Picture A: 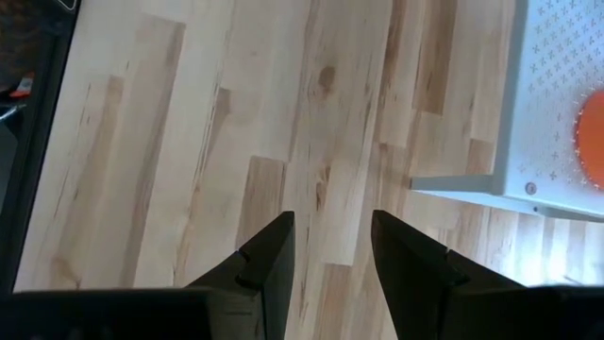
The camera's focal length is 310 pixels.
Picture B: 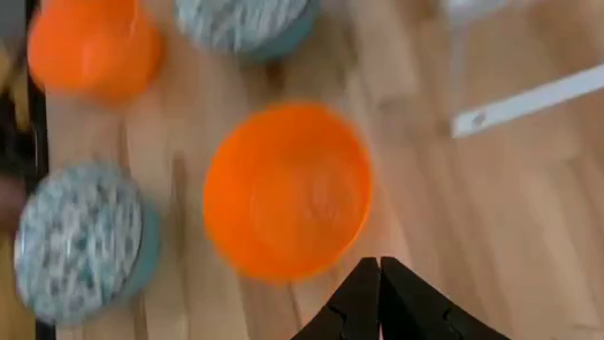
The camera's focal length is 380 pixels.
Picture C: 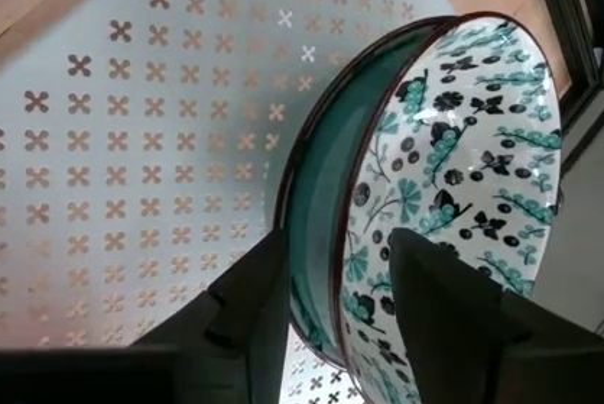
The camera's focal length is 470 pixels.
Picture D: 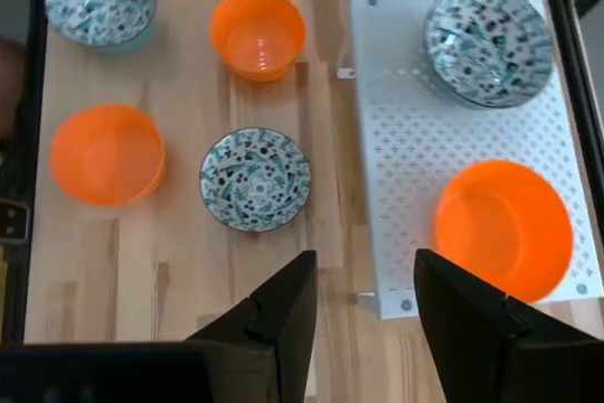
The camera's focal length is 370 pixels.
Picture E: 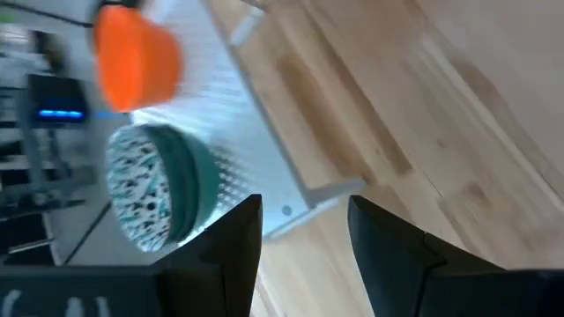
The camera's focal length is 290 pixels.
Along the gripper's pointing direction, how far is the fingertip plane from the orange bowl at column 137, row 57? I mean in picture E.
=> About 8.6 inches.
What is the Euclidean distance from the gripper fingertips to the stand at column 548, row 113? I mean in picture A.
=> About 9.2 inches.
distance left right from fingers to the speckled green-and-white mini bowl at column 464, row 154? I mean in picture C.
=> 2.2 inches to the right.
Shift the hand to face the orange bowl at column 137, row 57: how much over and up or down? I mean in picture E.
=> 6.5 inches to the left and 2.2 inches up.
